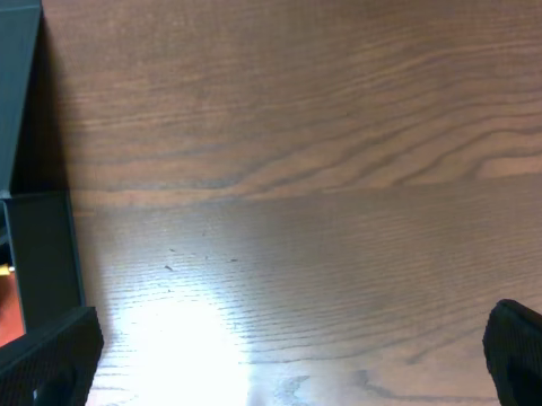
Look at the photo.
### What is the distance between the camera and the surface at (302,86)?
I'd estimate 0.335 meters.

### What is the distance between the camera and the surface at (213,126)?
I'd estimate 0.338 meters.

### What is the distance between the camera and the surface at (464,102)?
I'd estimate 0.338 meters.

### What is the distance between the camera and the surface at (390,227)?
I'd estimate 0.349 meters.

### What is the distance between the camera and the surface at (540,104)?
I'd estimate 0.339 meters.

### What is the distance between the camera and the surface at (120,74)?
I'd estimate 0.332 meters.

